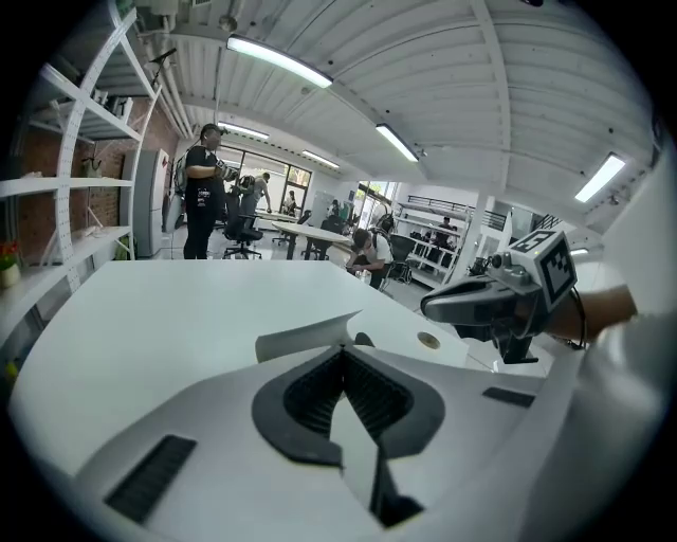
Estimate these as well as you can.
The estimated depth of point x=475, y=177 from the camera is 2.71 meters.
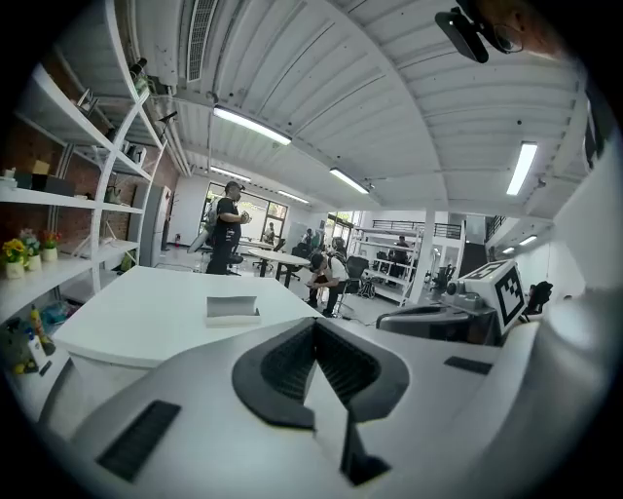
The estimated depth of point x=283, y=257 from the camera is 2.31 meters.
